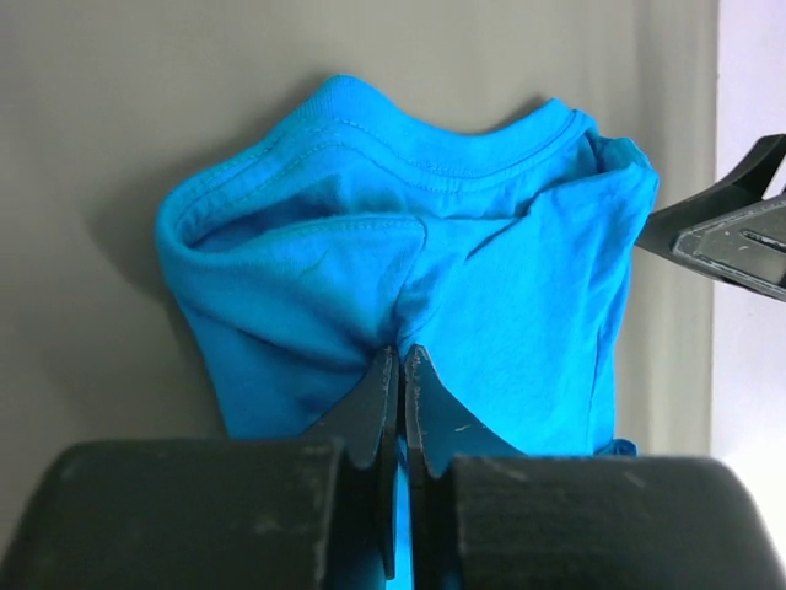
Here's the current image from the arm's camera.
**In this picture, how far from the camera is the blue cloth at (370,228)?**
approx. 131 mm

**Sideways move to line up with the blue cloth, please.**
left 9 mm

